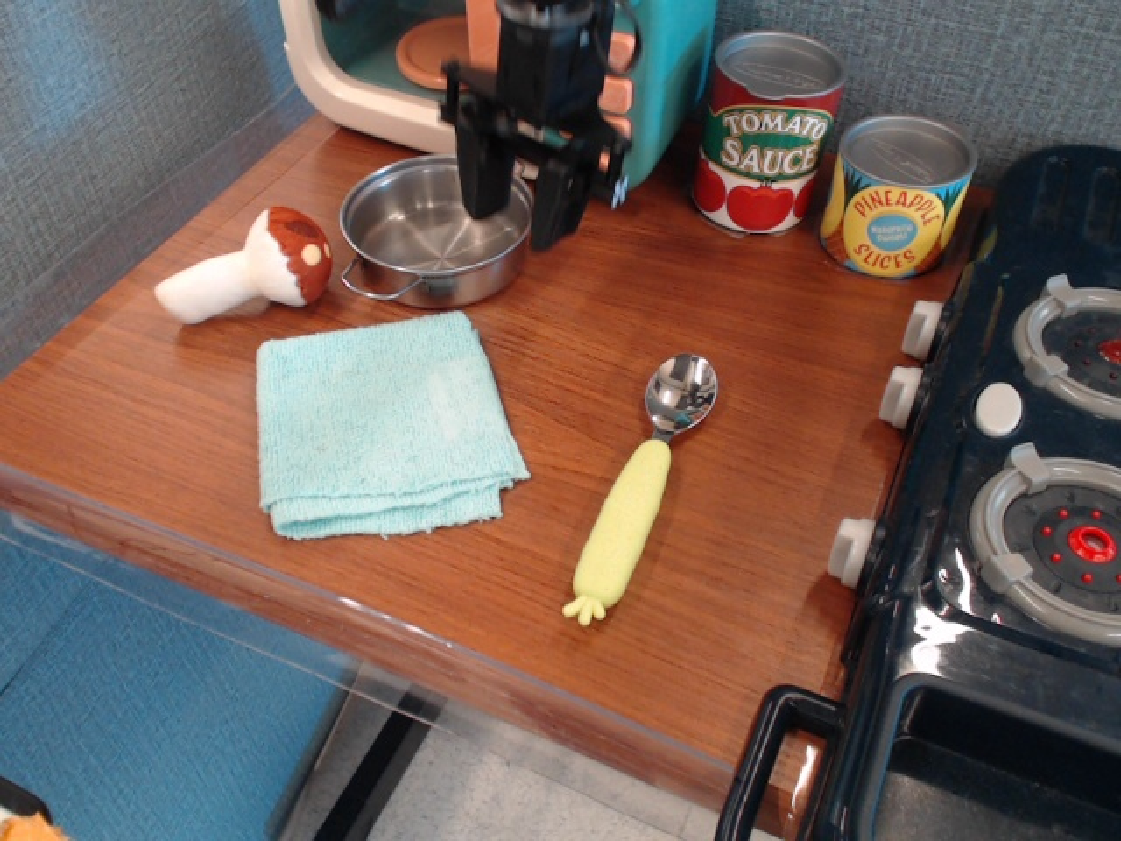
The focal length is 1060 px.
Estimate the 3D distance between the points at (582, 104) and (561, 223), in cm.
5.3
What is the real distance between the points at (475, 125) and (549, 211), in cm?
5.2
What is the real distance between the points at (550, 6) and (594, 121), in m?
0.055
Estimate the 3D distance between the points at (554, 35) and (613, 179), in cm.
6.5
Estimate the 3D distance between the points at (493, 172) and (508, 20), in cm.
8.8
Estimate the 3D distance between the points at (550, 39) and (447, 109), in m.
0.081
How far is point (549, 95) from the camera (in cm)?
44.9
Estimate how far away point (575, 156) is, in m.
0.462
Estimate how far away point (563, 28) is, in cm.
42.7
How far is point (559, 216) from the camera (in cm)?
47.6
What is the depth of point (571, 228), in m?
0.505
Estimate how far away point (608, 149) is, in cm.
44.8
